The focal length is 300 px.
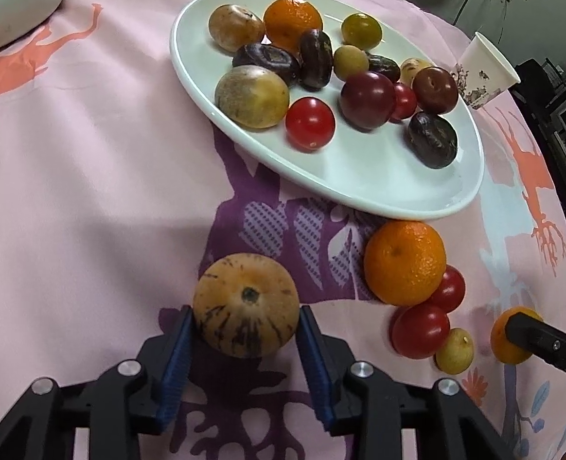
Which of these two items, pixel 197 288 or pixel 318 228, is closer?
pixel 197 288

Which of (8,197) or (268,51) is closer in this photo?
(8,197)

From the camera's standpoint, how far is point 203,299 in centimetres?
10.4

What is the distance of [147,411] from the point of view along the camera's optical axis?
0.06m

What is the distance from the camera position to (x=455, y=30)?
41.0 centimetres

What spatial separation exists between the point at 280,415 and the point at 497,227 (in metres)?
0.24

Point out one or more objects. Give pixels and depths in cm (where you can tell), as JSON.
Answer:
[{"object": "tan striped round fruit", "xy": [246, 304], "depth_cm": 10.1}, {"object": "small yellow-green fruit", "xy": [455, 350], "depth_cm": 14.3}, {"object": "white lidded ceramic dish", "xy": [3, 0]}, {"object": "paper cup", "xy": [482, 69]}, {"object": "pink patterned cloth", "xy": [49, 219], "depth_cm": 11.4}, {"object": "white oval plate", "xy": [366, 181], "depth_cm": 17.9}]

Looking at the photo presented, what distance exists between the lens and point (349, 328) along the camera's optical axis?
0.15m

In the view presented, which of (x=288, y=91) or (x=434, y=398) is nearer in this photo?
(x=434, y=398)

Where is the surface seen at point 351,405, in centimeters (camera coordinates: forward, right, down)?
(6.8, 2.0, 4.6)

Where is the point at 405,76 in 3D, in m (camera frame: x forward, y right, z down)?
(0.226, 0.113, -0.136)

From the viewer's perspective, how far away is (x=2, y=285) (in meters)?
0.09

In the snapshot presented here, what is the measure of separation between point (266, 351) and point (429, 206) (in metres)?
0.12

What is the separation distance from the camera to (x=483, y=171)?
18.8 centimetres

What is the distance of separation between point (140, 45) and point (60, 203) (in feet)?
0.44

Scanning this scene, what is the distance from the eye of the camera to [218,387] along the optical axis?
11.5 centimetres

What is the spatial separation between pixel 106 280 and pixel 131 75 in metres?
0.13

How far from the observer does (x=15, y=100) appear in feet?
0.41
